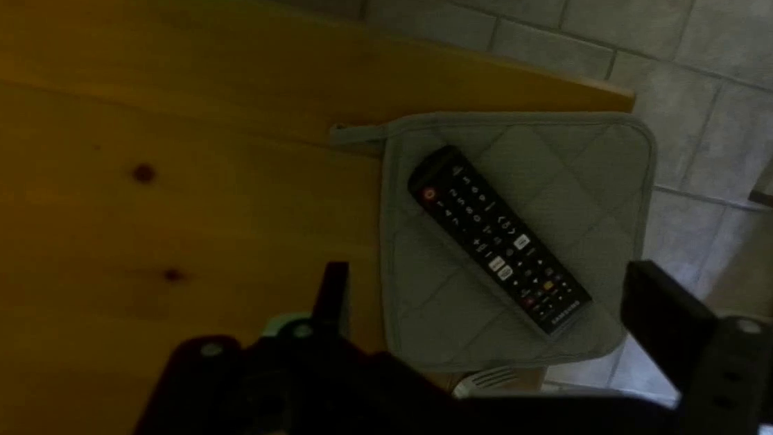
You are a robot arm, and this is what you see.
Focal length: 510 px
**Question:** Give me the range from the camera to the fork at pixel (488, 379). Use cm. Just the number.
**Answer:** 43.4

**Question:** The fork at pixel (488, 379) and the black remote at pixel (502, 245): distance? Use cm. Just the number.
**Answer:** 13.3

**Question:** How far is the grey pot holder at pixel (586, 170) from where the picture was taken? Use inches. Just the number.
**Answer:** 15.4

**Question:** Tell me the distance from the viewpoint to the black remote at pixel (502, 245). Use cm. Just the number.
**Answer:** 37.1

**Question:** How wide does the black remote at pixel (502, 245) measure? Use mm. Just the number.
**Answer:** 46

